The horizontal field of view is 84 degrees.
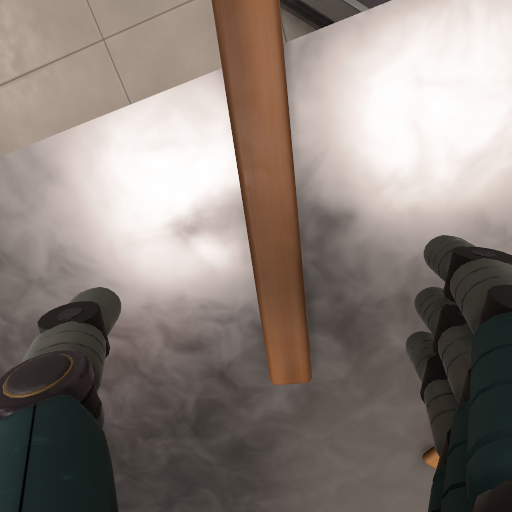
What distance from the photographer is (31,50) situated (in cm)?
99.9

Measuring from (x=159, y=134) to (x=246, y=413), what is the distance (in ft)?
1.147

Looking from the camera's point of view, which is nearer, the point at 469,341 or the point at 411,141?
the point at 469,341

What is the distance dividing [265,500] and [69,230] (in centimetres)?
47.8

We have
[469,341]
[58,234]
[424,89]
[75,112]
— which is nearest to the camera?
[469,341]

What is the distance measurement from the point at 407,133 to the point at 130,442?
0.514 metres

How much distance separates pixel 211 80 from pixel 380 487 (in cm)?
56.6

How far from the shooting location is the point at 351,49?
0.749 feet

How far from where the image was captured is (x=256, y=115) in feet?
0.746

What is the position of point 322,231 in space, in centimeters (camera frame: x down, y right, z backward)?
(-2.5, 6.7, -28.2)

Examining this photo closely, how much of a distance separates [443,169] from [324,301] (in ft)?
0.556

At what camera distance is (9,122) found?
1.086 meters

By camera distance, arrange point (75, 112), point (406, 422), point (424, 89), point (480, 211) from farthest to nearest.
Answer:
point (75, 112) > point (406, 422) > point (480, 211) > point (424, 89)

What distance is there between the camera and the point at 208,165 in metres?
0.265

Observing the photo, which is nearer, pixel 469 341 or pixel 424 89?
pixel 469 341

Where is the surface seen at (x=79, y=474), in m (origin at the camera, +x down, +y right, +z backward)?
(0.063, -0.051, -0.081)

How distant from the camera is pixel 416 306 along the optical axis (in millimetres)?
194

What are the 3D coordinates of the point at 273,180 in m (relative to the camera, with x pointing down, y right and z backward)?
(-0.066, 0.015, -0.245)

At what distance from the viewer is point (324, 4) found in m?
0.748

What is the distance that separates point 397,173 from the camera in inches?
10.24

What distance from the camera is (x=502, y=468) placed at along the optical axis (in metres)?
0.052

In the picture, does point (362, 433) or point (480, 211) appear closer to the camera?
point (480, 211)

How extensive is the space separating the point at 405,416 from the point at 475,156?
1.040 ft
